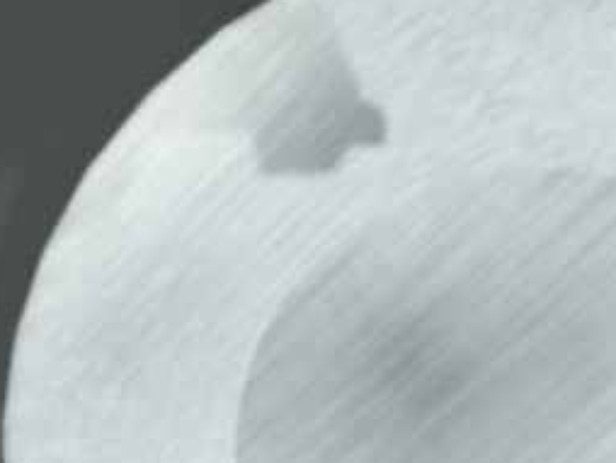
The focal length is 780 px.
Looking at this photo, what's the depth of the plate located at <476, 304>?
About 19.5 cm
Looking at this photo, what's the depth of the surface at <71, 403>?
About 19.5 cm
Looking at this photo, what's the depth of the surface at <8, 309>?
About 20.9 cm
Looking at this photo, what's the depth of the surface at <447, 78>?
About 17.9 cm
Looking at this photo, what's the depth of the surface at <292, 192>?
About 18.9 cm
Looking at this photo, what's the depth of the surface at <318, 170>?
About 18.7 cm
